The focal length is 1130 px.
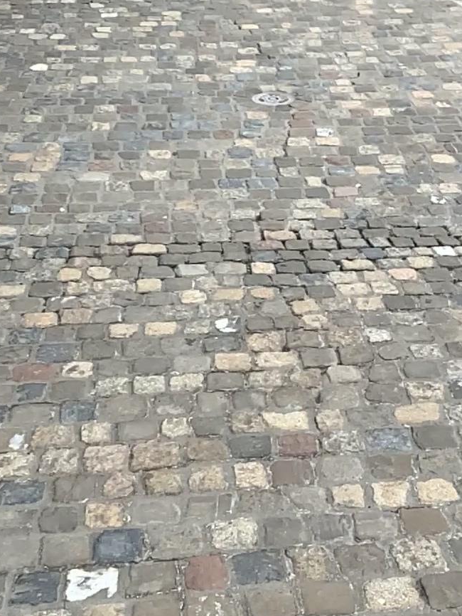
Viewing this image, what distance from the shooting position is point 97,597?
2.15 m

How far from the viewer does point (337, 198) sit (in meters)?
3.91

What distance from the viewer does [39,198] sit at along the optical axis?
3927 mm

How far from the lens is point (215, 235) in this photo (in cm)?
365

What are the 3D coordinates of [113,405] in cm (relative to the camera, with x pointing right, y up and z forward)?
(-28, -23, 275)

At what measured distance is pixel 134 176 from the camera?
410 cm

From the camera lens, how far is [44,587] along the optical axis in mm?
2177

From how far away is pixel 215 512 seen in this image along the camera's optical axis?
237 centimetres

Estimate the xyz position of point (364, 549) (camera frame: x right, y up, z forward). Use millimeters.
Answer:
(263, -475, 2249)

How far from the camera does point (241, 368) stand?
2.90 metres

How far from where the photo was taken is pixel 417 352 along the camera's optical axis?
2.94m
